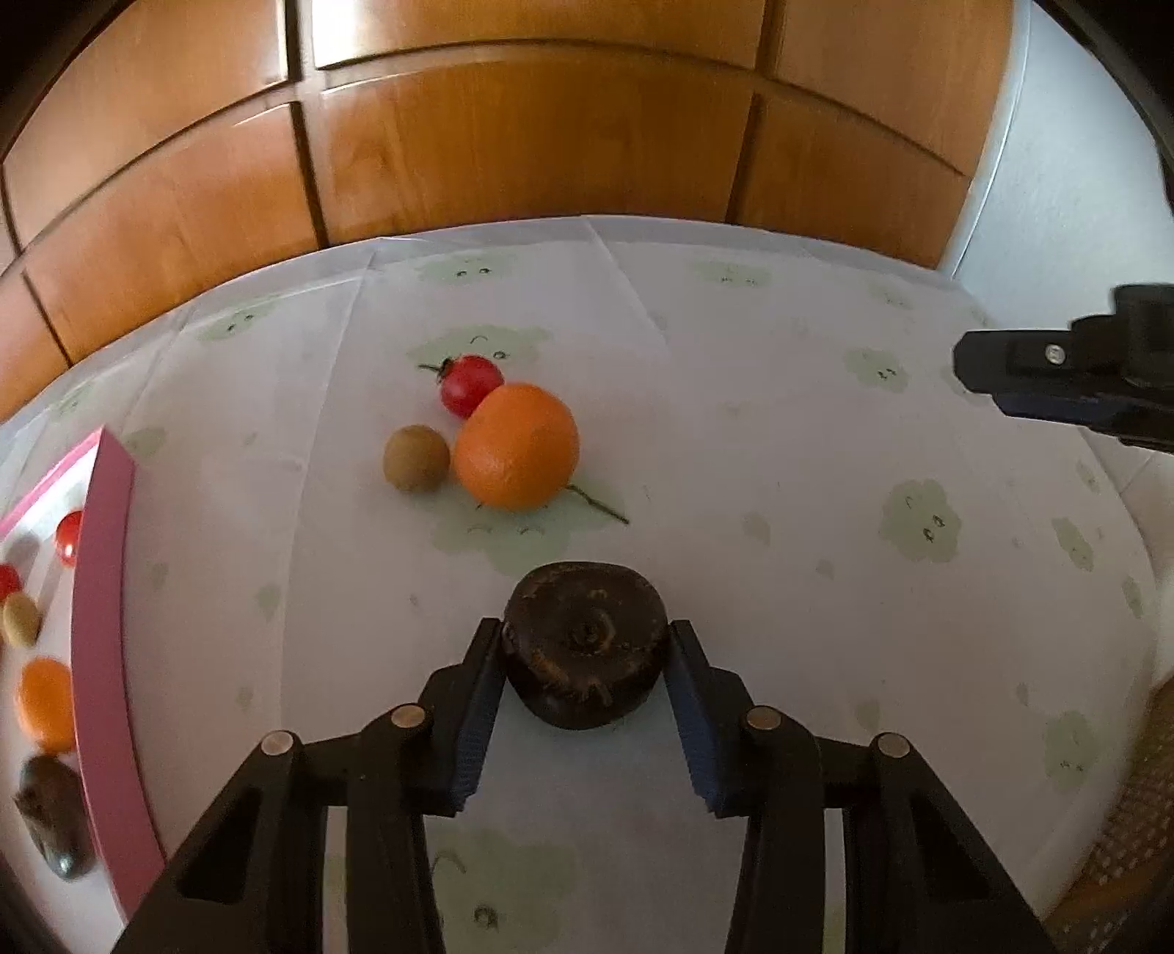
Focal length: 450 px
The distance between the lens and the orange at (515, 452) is 130 mm.
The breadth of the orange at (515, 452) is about 37 mm.
